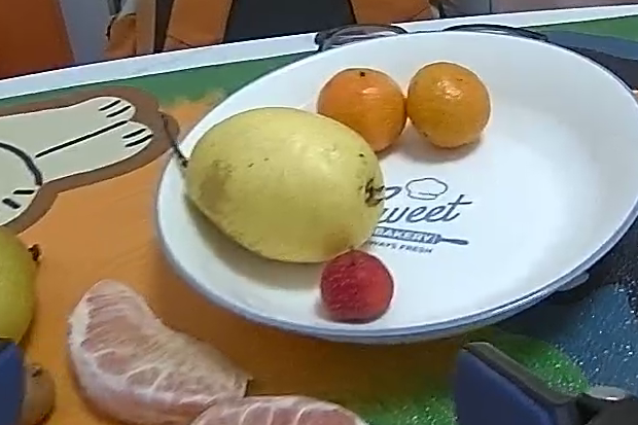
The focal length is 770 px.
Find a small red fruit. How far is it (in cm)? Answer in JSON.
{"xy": [357, 287], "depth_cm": 26.8}
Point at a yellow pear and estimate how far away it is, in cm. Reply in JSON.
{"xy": [282, 184], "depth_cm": 27.9}
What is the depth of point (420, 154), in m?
0.35
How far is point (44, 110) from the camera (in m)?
0.53
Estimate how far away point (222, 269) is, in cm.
29.7
